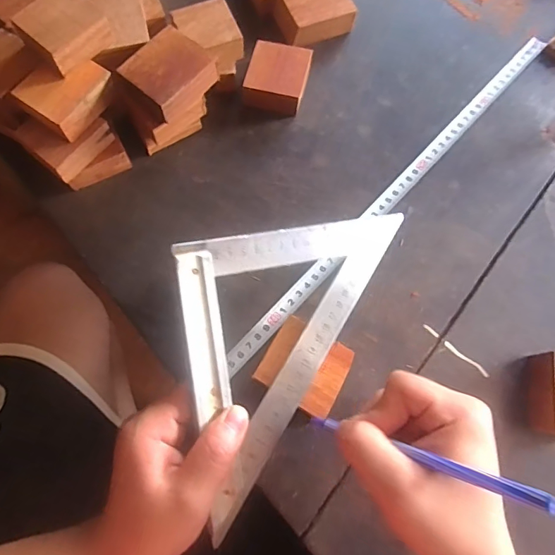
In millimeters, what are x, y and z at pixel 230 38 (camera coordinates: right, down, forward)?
(-42, -217, 386)

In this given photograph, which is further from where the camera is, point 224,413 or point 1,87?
point 1,87

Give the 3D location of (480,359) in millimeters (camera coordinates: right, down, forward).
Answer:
(158, 62, 389)

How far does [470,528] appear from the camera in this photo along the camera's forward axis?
25.4cm

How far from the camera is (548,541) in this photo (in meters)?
0.359

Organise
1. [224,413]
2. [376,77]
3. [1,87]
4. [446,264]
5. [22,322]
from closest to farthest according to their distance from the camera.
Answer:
[224,413] < [1,87] < [446,264] < [376,77] < [22,322]

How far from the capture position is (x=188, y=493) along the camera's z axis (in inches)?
10.93

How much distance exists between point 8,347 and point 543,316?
56.9cm

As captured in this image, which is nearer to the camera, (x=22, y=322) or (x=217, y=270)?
(x=217, y=270)

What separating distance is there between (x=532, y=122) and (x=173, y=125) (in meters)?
0.343

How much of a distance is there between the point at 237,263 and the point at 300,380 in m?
0.095

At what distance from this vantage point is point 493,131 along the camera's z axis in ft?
1.460

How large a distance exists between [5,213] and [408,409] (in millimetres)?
1330

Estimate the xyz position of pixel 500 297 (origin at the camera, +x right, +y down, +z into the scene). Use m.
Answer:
(0.181, 0.014, 0.401)

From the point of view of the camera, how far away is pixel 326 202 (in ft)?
1.356

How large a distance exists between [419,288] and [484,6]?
12.97 inches

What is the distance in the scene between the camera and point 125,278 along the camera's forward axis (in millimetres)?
381

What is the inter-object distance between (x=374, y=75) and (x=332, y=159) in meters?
0.108

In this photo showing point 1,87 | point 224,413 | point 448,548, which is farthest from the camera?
point 1,87

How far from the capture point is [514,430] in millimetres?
378

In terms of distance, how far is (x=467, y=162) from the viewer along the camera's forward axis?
43.5 cm

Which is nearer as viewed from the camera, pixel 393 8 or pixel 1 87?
pixel 1 87

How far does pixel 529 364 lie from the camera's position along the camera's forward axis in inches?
15.06
